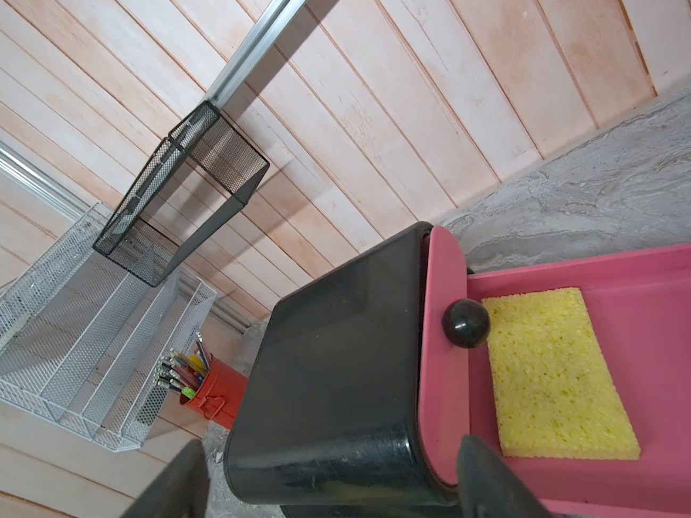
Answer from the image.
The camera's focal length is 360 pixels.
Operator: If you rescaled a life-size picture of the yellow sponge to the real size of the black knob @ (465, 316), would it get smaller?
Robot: yes
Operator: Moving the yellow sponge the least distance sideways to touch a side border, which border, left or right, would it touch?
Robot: right
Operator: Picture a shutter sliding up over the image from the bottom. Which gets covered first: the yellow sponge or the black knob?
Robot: the yellow sponge
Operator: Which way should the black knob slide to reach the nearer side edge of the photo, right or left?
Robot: right
